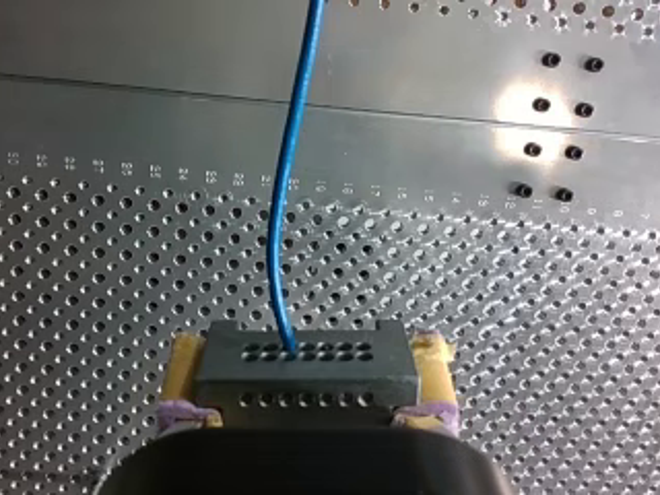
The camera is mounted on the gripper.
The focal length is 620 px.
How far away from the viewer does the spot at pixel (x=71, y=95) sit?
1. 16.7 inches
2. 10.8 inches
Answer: 1.
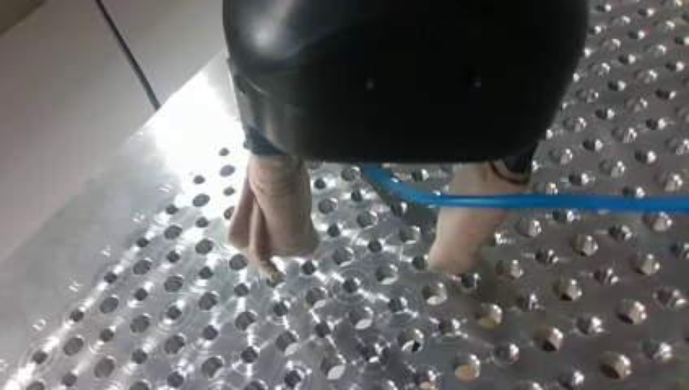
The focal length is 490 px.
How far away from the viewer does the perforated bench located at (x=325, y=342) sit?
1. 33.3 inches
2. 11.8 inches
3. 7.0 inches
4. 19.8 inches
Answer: 3.
